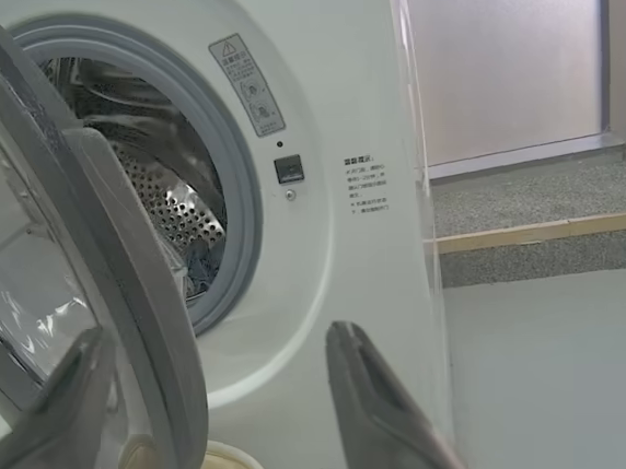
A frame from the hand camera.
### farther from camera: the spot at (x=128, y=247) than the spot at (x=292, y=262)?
no

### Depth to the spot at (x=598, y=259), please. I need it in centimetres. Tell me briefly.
In camera coordinates, the spot at (x=598, y=259) has a depth of 114.0 centimetres.

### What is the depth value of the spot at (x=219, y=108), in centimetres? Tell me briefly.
From where the picture was taken, the spot at (x=219, y=108) is about 45.4 centimetres away.

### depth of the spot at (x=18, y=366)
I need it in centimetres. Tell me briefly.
Looking through the camera, the spot at (x=18, y=366) is about 53.4 centimetres away.

